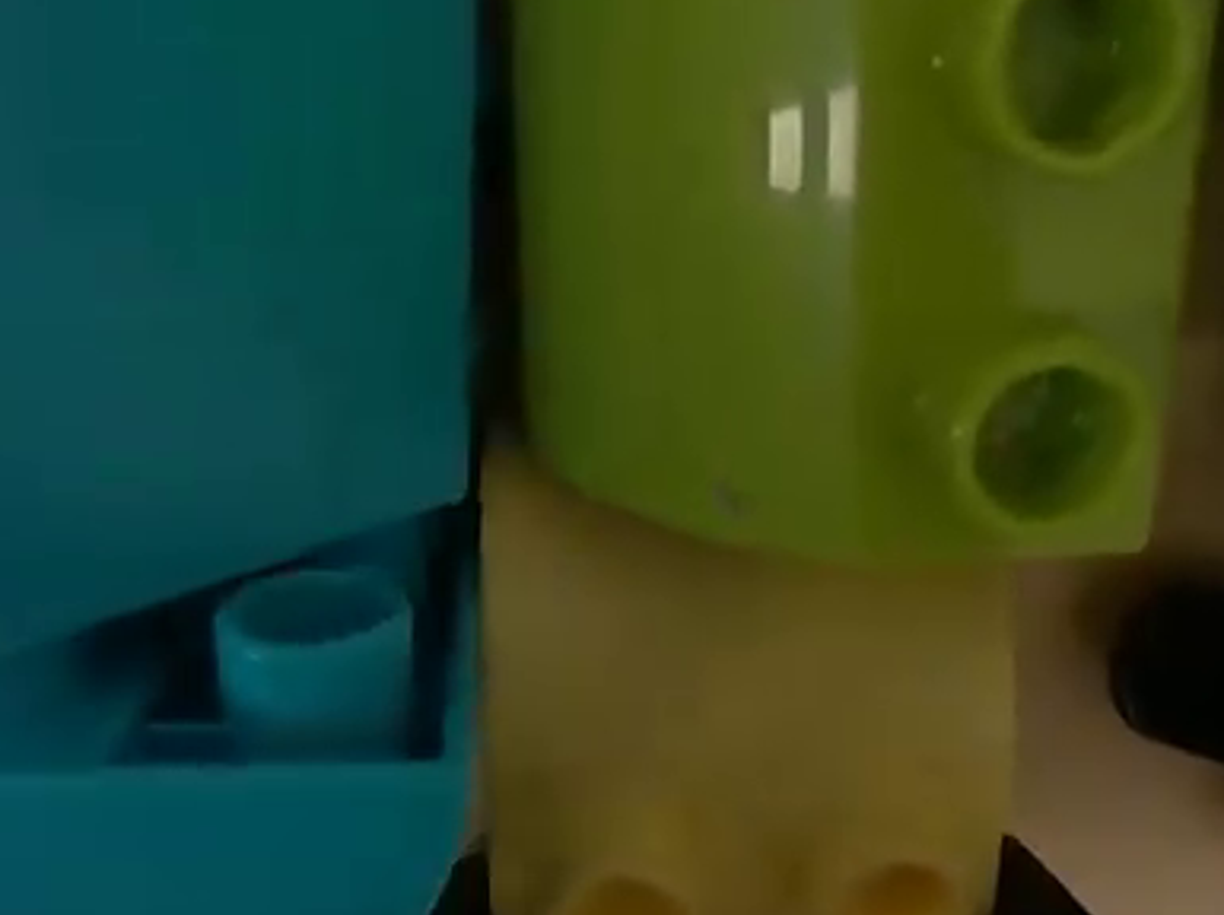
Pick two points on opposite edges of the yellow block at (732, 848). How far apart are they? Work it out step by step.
Actual span ~ 3.0 cm
Edges: (491, 848), (996, 848)
Apparent span = 996 - 491 = 505 px
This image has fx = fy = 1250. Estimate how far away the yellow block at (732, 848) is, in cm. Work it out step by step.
Depth = focal length * actual span / apparent span = 1250 * 3.0 / 505 = 7.4 cm
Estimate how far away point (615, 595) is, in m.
0.07
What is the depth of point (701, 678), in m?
0.07
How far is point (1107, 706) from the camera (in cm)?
10.1
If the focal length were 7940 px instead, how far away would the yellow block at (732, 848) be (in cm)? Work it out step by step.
Depth = focal length * actual span / apparent span = 7940 * 3.0 / 505 = 47.2 cm
